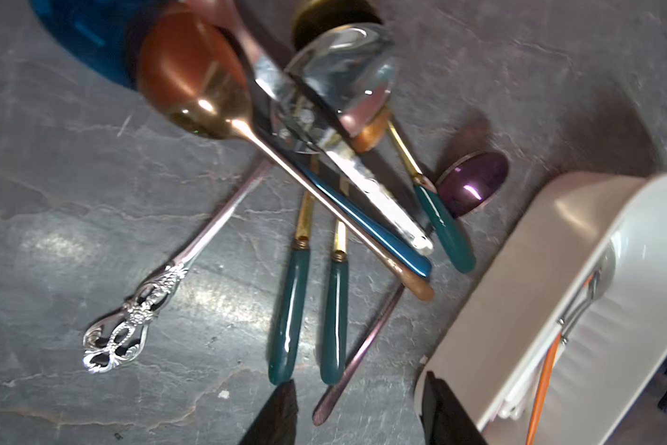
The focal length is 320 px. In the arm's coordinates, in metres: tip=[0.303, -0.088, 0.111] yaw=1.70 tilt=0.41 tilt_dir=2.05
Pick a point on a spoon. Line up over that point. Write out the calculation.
Spoon: at (470, 181)
Where the gripper would land: (299, 261)
Error right in the image ≈ 0.102 m
Error up in the image ≈ 0.035 m
Image right, in the arm's axes = (cos(yaw), sin(yaw)) = (cos(1.70), sin(1.70)) = (-0.129, 0.992)
Image up, in the arm's axes = (-sin(yaw), cos(yaw)) = (-0.992, -0.129)
Move = error right × image right + error up × image up = 0.102 × (-0.129, 0.992) + 0.035 × (-0.992, -0.129) = (-0.048, 0.097) m
New position = tip + move = (0.303, -0.088) + (-0.048, 0.097) = (0.255, 0.009) m
Distance to move = √((-0.048)² + 0.097²) = 0.108 m
Lined up already (within 0.02 m)? 0.108 ≥ 0.02, so no
